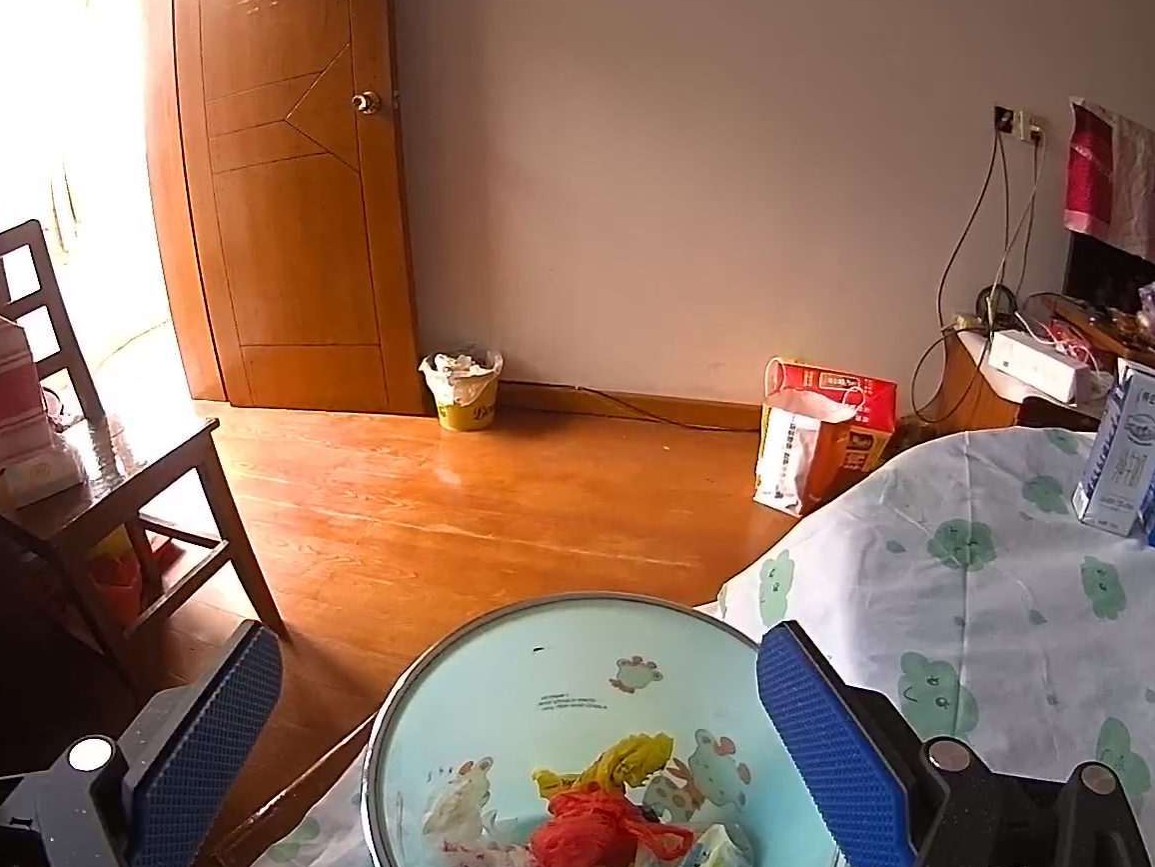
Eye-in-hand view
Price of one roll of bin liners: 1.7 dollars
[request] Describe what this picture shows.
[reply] A gripper with two blue pads is held over a pale blue-green container holding crumpled plastic bags, in a room with a wooden floor, an open door, a chair and a table with a cloud-patterned cloth.
[request] Of the yellow wastebasket located at (463, 392) and the pale green bin located at (417, 701), which one is farther from the camera? Use a full sentence.
[reply] Of the two, the pale green bin located at (417, 701) and the yellow wastebasket located at (463, 392), the farther is the yellow wastebasket.
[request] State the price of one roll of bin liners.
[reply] One roll of bin liners costs 1.7 dollars.
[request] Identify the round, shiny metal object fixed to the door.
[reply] It is a doorknob.
[request] Width of the yellow wastebasket located at (463, 392) please. [cm] Use a full sentence.
[reply] The true width of the yellow wastebasket located at (463, 392) is 20 cm.
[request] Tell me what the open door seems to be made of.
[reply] Brown wood
